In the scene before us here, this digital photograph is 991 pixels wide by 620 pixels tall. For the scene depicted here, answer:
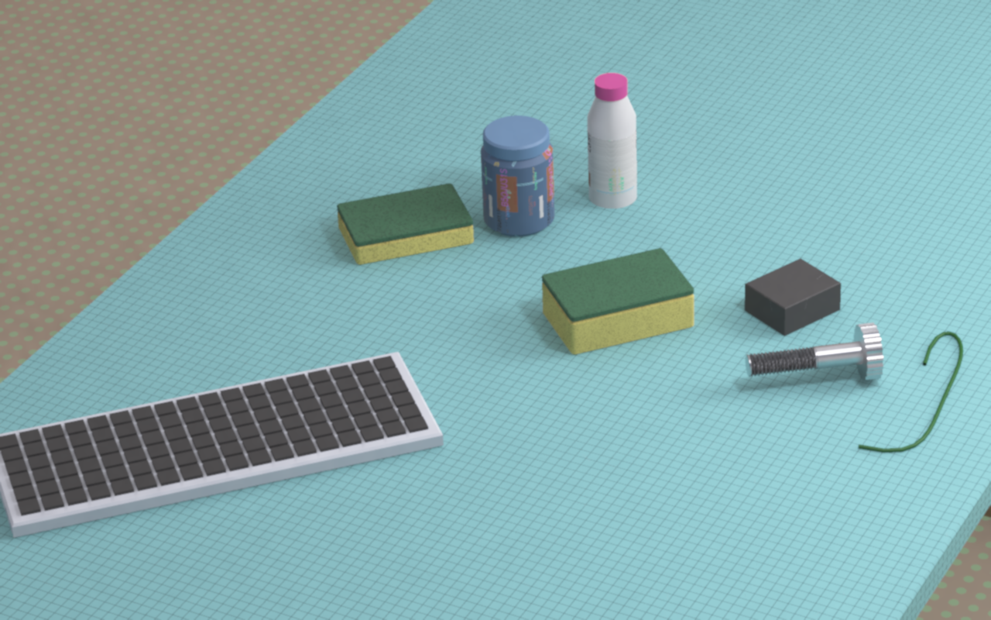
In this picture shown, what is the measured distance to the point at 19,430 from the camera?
2.605 metres

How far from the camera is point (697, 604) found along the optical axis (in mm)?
2404

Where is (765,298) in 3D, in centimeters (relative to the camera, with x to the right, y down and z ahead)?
(23.2, -1.0, 270.9)

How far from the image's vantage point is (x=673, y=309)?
8.871 feet

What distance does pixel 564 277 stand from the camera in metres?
2.723

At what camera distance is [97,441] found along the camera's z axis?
258.4 cm

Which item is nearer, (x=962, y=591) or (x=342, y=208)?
(x=342, y=208)

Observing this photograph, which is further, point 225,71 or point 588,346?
point 225,71

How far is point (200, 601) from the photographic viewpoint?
242.9 centimetres

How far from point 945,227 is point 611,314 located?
35.7 cm

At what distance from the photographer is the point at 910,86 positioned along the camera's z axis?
120.64 inches

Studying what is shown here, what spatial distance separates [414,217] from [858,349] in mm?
449

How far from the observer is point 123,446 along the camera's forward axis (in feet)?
8.449

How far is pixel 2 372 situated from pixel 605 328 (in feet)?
5.490

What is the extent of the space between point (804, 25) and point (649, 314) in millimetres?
589

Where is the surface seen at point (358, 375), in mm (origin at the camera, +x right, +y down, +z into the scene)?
(-115, 55, 2650)

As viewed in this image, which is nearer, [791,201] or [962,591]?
[791,201]

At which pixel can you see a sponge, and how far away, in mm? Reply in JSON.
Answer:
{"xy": [405, 223], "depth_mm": 2835}
